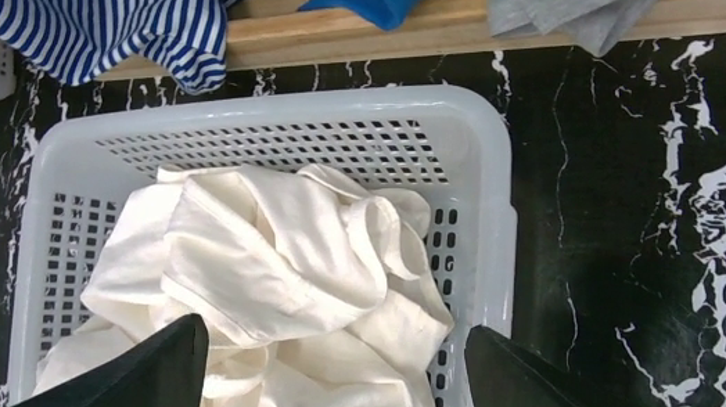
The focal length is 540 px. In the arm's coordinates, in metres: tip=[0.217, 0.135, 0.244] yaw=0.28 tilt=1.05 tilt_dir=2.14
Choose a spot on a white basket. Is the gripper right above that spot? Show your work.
White basket: at (434, 140)
Where the gripper would land: (495, 330)
Gap right in the image ≈ -0.013 m
Gap up in the image ≈ 0.107 m
Image right, in the arm's axes = (cos(yaw), sin(yaw)) = (cos(0.28), sin(0.28)) = (0.961, 0.276)
Image up, in the arm's axes = (-sin(yaw), cos(yaw)) = (-0.276, 0.961)
Move = gap right · image right + gap up · image up = -0.013 · (0.961, 0.276) + 0.107 · (-0.276, 0.961) = (-0.042, 0.099) m
New position = tip + move = (0.217, 0.135) + (-0.042, 0.099) = (0.175, 0.234) m
Distance to move = √((-0.042)² + 0.099²) = 0.108 m
Lined up (within 0.02 m)? 0.108 ≥ 0.02, so no
